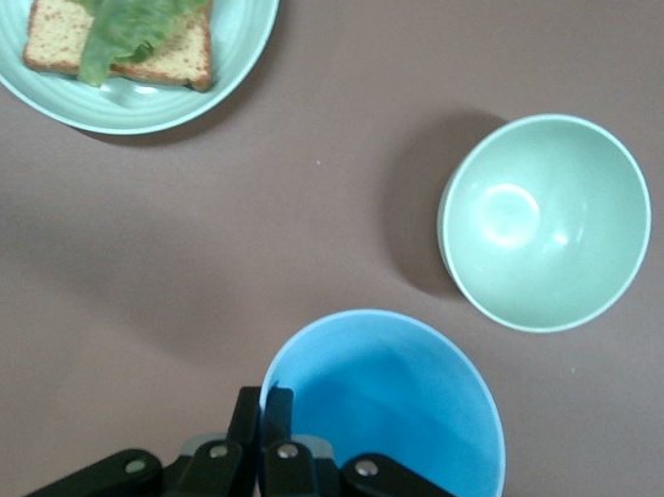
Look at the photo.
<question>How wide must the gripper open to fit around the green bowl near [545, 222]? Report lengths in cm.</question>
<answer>It's about 13.2 centimetres across.</answer>
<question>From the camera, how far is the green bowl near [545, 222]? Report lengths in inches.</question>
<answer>I'd estimate 13.3 inches.</answer>
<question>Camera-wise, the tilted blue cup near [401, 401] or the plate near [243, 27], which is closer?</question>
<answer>The tilted blue cup sits closer.</answer>
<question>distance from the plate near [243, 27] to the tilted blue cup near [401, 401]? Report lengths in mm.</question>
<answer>They're about 255 millimetres apart.</answer>
